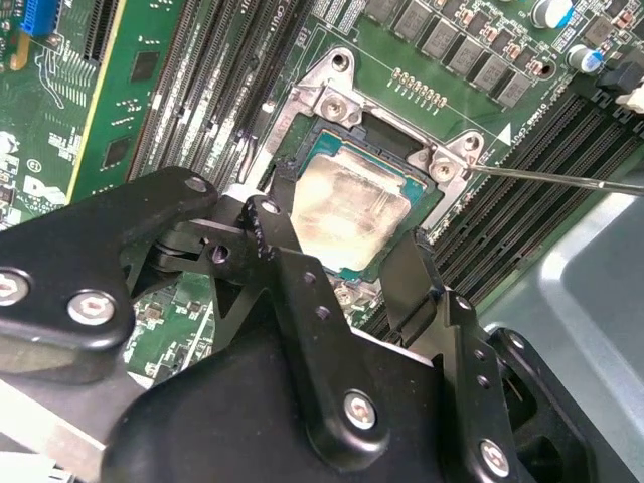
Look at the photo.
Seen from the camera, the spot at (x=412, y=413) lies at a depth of 8 cm.
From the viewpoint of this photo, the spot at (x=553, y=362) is 15 cm away.
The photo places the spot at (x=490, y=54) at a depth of 13 cm.
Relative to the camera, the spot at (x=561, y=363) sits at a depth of 15 cm.
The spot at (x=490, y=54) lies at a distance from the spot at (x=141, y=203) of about 11 cm.
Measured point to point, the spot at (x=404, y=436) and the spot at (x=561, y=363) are 11 cm apart.
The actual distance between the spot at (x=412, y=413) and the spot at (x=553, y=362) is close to 11 cm.
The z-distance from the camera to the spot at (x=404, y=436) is 7 cm.
